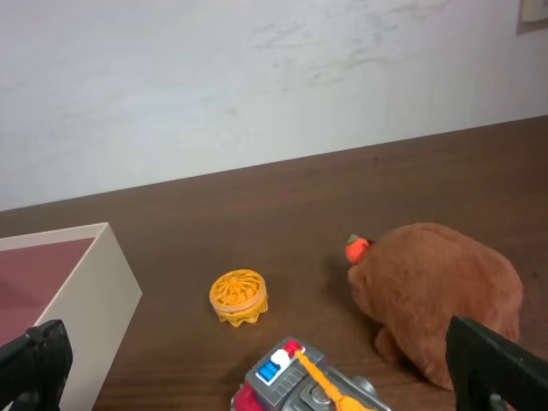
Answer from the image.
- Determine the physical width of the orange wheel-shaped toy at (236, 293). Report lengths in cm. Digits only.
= 4.9
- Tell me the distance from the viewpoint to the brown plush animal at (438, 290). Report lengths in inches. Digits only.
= 8.9
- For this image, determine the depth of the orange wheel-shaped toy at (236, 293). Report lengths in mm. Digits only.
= 326
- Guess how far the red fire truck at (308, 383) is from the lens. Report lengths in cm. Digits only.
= 19.0
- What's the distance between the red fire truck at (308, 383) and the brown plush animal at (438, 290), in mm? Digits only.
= 101
